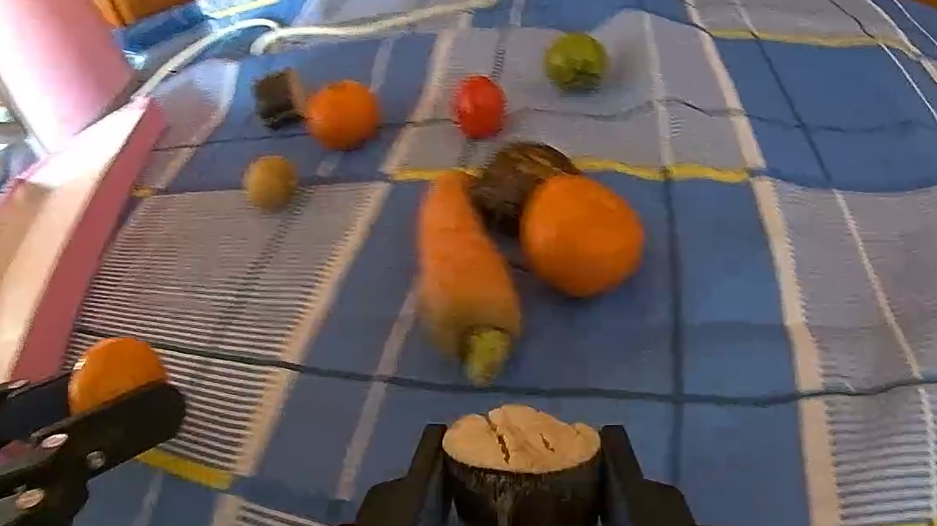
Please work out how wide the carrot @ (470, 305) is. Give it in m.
0.029 m

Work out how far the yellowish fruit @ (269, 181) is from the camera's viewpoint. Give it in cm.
22.3 cm

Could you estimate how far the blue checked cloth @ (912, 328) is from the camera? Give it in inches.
5.6 in

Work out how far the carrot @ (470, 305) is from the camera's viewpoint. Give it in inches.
5.9 in

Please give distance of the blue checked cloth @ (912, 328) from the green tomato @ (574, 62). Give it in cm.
19.6 cm

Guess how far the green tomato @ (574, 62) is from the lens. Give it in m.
0.246 m

